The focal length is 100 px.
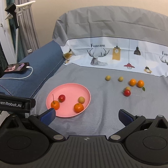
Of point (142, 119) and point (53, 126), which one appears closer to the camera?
point (142, 119)

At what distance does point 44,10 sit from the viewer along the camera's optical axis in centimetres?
78.7

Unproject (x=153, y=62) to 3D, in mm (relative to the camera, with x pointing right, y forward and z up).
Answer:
(534, 597, 173)

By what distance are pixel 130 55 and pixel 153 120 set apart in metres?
0.71

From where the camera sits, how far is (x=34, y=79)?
449 mm

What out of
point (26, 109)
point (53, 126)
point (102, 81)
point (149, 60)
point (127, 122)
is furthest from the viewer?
point (149, 60)

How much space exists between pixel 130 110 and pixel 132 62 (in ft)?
1.39

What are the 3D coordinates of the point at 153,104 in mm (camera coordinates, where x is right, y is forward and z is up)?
(316, 353, -94)

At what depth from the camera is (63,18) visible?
2.200ft

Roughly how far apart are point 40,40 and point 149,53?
1.20 meters

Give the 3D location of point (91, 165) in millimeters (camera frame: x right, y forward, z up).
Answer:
(3, 34, -38)

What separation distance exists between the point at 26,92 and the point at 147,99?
0.57 m

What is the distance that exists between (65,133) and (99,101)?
200mm

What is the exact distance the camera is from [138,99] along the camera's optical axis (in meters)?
0.40

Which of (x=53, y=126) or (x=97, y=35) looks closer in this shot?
(x=53, y=126)

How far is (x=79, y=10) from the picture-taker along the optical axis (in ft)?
2.06

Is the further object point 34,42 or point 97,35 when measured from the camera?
point 34,42

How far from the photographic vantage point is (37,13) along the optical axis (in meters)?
0.82

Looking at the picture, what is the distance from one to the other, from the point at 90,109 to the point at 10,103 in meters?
0.32

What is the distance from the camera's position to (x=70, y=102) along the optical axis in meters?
0.42

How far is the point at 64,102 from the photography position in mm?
426

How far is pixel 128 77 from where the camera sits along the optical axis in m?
0.53

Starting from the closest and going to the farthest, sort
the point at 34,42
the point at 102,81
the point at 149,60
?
the point at 102,81 < the point at 149,60 < the point at 34,42
